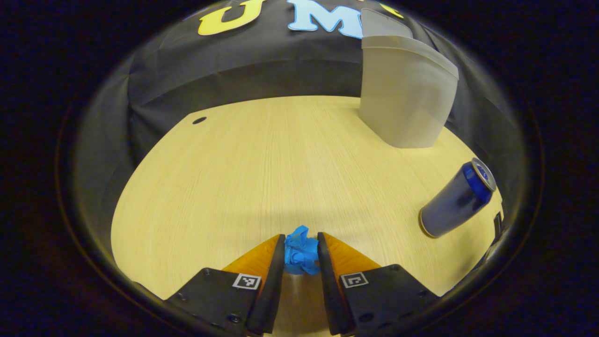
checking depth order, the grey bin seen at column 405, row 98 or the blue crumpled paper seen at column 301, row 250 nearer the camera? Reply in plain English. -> The blue crumpled paper is nearer.
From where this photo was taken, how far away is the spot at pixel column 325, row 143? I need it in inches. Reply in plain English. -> 11.5 in, roughly.
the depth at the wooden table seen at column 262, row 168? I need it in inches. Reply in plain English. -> 9.6 in or so.
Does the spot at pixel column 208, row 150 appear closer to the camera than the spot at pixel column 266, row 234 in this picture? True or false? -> false
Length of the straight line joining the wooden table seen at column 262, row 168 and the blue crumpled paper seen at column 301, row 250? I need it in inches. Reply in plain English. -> Just about 6.5 in.
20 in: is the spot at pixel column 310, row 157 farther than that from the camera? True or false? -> false
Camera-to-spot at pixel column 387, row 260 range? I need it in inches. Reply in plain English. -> The depth is 4.9 in.
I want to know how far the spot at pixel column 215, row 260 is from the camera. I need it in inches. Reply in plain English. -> The spot at pixel column 215, row 260 sits about 5.1 in away.
